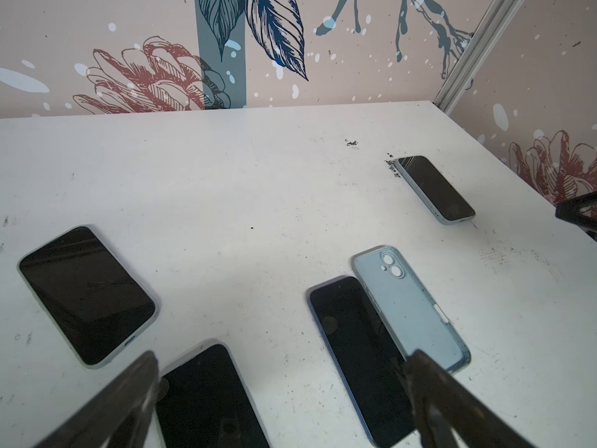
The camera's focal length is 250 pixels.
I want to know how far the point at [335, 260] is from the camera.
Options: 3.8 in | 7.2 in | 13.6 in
13.6 in
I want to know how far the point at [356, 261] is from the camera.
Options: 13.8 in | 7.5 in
13.8 in
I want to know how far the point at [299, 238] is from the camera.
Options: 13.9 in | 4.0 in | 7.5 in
13.9 in
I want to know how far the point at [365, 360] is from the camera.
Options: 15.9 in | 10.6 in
10.6 in
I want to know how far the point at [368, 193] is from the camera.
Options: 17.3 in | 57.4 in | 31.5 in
17.3 in
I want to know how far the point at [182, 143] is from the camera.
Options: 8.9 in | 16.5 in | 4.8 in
16.5 in
